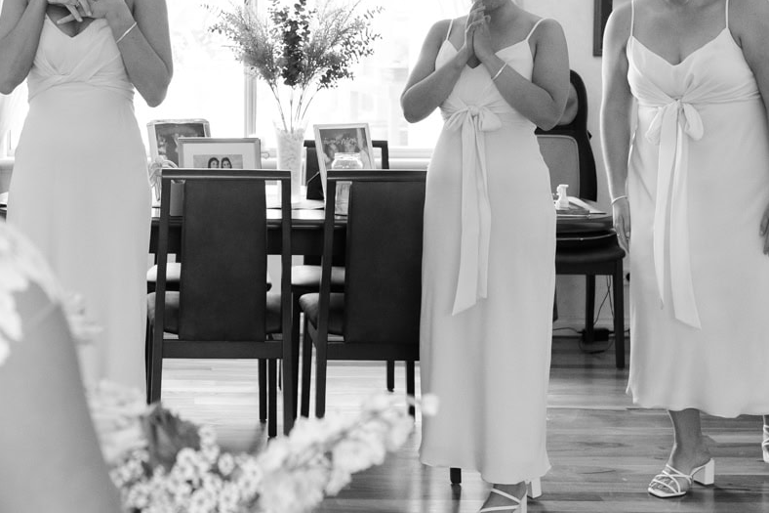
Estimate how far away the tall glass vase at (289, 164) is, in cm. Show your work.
Opposite edges: (290, 128), (291, 203)
Actual span ≈ 32.2 cm
Span in the image = √((291 - 290)² + (203 - 128)²) = 75 px
Focal length ≈ 1560 px
Depth = focal length · actual span / span in the image = 1560 · 32.2 / 75 = 669.8 cm
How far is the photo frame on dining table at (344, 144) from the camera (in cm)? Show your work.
Opposite edges: (314, 125), (382, 166)
Actual span ≈ 33.8 cm
Span in the image = √((382 - 314)² + (166 - 125)²) = 79 px
Depth = focal length · actual span / span in the image = 1560 · 33.8 / 79 = 667.4 cm
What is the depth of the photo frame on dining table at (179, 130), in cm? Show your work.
Opposite edges: (151, 133), (209, 133)
Actual span ≈ 25.0 cm
Span in the image = 209 - 151 = 58 px
Depth = focal length · actual span / span in the image = 1560 · 25.0 / 58 = 672.4 cm
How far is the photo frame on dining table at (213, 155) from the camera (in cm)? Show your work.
Opposite edges: (179, 152), (261, 153)
Actual span ≈ 31.6 cm
Span in the image = √((261 - 179)² + (153 - 152)²) = 82 px
Depth = focal length · actual span / span in the image = 1560 · 31.6 / 82 = 601.2 cm
